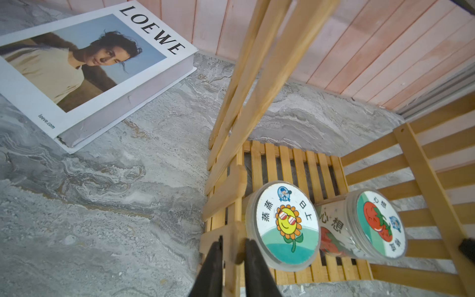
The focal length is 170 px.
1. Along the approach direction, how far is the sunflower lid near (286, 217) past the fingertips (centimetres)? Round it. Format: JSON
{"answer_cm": 7}
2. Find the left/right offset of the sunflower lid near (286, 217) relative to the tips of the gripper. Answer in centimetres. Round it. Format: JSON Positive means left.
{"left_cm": -6}
